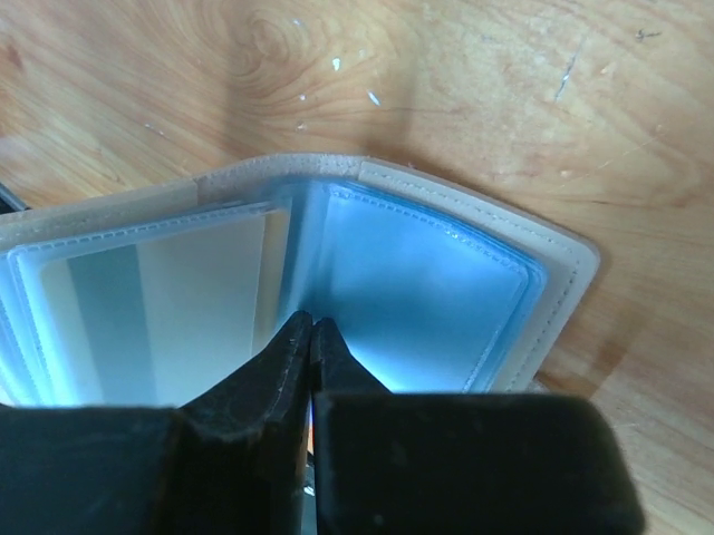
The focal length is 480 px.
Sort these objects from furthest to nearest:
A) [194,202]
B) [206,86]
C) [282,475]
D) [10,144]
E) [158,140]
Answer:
1. [10,144]
2. [158,140]
3. [206,86]
4. [194,202]
5. [282,475]

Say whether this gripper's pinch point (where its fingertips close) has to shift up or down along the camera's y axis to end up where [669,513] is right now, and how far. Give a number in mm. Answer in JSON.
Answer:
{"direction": "down", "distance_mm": 42}

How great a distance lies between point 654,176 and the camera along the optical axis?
0.091 meters

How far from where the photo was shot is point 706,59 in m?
0.080

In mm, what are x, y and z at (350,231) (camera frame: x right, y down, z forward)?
(-2, -10, 127)

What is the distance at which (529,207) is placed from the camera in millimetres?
109

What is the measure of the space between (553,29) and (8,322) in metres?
0.121

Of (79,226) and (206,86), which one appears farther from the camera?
(206,86)

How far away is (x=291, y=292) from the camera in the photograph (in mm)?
135

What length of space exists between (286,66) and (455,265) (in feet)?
0.242

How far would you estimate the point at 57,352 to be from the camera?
0.330 feet

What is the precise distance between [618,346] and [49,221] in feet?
0.400

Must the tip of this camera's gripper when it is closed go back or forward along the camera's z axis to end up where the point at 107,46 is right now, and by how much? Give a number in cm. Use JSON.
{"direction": "forward", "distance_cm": 3.8}

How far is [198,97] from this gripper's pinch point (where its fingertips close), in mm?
89

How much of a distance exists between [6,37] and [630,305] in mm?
314

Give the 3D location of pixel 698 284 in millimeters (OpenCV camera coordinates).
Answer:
(65, 3, 94)

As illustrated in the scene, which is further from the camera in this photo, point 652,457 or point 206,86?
point 206,86

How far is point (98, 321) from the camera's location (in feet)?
0.338

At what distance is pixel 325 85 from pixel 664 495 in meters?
0.132

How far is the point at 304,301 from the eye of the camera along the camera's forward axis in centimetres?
13.8

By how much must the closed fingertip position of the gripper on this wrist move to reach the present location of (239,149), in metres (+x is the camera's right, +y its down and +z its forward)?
(-0.027, -0.058, 0.013)

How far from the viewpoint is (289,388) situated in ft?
0.293

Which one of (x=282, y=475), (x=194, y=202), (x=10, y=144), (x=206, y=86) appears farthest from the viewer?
(x=10, y=144)

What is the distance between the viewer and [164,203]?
0.331 feet

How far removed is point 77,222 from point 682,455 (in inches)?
5.48

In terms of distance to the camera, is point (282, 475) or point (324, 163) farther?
point (324, 163)

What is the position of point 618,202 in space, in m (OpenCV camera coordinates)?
(0.052, -0.013, 0.097)
